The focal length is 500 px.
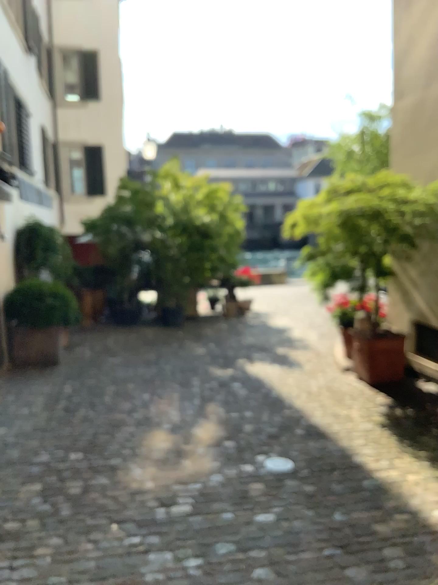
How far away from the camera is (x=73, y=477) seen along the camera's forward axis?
3232 millimetres

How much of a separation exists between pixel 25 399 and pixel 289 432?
105 inches

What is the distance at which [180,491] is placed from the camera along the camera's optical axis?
303 centimetres

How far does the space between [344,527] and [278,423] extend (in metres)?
1.69

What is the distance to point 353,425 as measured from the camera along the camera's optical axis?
13.5 ft

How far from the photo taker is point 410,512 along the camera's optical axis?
2775 mm

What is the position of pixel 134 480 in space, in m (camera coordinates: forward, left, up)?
(3.19, 0.55, -1.22)

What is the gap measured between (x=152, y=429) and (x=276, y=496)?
1477 mm

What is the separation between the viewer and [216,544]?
8.09ft

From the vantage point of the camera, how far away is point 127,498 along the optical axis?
116 inches

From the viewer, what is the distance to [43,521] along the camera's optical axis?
2.71 meters

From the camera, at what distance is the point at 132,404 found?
4.83 metres

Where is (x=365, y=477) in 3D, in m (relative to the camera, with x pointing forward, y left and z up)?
(3.19, -0.94, -1.20)

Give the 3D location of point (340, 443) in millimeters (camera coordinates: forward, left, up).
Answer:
(3764, -912, -1158)

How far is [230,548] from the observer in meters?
2.42
